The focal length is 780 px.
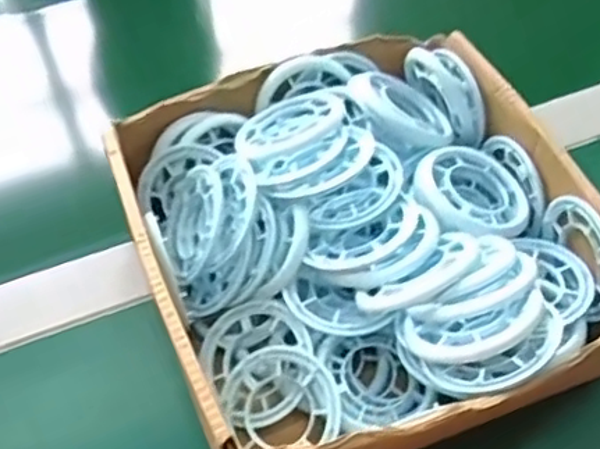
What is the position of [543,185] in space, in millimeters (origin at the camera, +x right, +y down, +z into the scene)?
(117, -18, 370)

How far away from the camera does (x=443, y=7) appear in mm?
1098

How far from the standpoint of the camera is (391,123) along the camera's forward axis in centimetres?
39.0

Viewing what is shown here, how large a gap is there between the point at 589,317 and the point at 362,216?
0.11m

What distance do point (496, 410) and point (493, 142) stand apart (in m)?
0.16

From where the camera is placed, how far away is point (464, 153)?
395 mm

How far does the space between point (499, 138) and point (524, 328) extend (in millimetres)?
128

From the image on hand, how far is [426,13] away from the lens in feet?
3.67

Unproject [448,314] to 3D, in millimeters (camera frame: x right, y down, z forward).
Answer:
(61, 38, 313)

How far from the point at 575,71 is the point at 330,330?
2.638 ft

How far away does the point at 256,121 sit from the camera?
0.41 meters

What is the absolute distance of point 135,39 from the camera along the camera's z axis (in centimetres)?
111.3

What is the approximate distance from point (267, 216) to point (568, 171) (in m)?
0.14

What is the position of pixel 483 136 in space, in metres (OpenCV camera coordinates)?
(0.096, -0.044, 0.404)

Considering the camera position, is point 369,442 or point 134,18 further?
point 134,18

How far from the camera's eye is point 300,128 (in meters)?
0.39

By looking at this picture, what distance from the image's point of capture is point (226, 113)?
40.8 cm

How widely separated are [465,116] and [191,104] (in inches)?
5.46

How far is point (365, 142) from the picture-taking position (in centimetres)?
37.5
